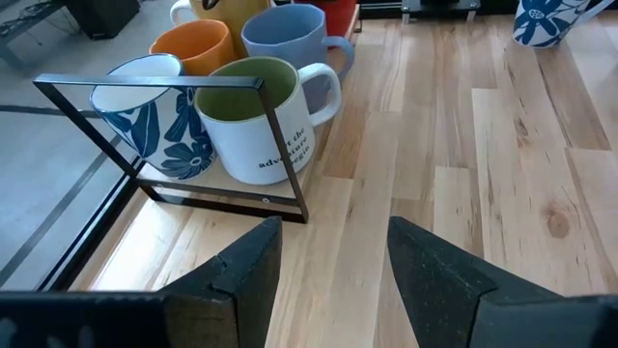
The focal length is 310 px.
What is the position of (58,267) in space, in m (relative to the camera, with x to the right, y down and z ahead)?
(-0.270, 0.096, 0.330)

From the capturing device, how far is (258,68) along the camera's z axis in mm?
299

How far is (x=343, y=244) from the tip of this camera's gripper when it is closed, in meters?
0.210

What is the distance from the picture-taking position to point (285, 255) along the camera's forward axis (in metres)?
0.315

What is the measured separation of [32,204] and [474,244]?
6.952 feet

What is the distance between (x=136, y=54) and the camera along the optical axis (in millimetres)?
2586

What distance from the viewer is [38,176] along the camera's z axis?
1.781 m

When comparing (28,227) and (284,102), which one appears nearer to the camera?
(284,102)

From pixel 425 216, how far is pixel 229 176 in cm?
20.5

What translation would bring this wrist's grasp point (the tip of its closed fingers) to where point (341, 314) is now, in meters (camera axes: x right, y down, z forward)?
(0.016, 0.101, 0.162)

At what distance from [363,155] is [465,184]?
11.7cm

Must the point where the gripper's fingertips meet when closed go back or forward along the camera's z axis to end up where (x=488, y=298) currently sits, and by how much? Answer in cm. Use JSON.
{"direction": "back", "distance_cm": 5.2}

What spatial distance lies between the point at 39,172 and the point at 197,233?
206.7 cm

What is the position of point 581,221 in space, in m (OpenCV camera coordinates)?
(0.252, 0.042, 0.287)

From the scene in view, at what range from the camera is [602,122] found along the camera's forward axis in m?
0.354

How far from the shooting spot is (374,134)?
398 millimetres

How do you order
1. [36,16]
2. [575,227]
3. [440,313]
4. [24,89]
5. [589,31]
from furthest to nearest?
1. [36,16]
2. [24,89]
3. [589,31]
4. [575,227]
5. [440,313]

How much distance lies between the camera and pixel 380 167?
364 mm

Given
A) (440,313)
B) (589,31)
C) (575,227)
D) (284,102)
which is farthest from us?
(589,31)

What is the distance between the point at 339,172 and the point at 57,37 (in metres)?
3.991

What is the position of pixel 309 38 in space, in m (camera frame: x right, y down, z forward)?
(-0.002, -0.135, 0.303)

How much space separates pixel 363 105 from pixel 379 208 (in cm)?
16.9

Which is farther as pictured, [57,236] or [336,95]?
[57,236]

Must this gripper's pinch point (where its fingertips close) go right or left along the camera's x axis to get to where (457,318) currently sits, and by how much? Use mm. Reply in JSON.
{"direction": "right", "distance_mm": 21}

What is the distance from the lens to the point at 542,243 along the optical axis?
0.923 feet

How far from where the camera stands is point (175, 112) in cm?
27.1

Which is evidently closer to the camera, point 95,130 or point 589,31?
point 95,130
